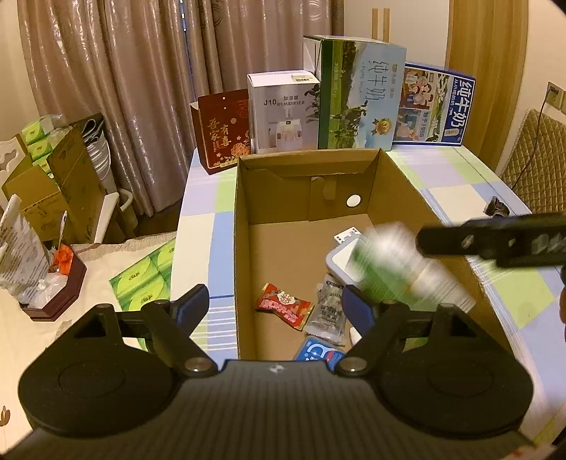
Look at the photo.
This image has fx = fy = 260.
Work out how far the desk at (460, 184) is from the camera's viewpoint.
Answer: about 50.9 centimeters
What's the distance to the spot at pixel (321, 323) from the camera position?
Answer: about 28.2 centimeters
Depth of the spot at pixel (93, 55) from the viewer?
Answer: about 90.0 centimeters
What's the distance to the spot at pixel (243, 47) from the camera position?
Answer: about 113.1 centimeters
